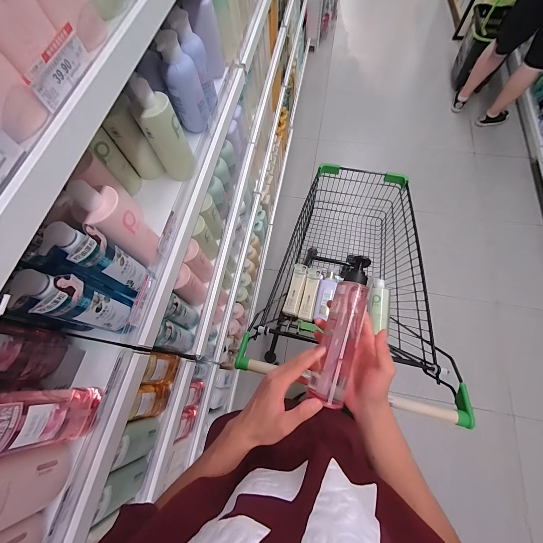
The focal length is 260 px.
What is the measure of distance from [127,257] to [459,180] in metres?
2.164

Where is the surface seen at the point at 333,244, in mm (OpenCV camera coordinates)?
(299, -131, 1248)

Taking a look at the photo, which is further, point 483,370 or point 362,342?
point 483,370

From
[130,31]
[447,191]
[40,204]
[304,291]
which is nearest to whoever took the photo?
[40,204]

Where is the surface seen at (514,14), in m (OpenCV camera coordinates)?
(1.460, -1.542, 1.546)

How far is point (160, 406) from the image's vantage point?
0.711 meters

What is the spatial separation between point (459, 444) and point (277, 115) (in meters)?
2.004

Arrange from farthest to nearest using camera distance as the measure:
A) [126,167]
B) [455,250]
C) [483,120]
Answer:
[483,120], [455,250], [126,167]

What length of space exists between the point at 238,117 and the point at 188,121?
0.300 m

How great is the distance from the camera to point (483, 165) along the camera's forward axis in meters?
1.923

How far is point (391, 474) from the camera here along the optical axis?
352 millimetres

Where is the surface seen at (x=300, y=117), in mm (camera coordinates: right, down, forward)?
(244, -1296, 2161)

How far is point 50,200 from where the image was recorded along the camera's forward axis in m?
0.283

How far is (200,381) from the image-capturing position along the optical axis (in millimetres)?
1040

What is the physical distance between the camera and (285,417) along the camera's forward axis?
0.335 metres

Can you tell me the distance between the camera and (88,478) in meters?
0.428

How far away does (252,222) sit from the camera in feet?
4.354

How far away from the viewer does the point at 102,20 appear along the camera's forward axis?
0.348 metres

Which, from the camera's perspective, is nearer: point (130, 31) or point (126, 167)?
point (130, 31)

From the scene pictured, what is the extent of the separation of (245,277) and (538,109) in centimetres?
245.9

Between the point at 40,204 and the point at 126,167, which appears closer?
the point at 40,204

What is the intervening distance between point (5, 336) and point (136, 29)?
47.5cm

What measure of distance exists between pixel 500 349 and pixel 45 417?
193.6cm
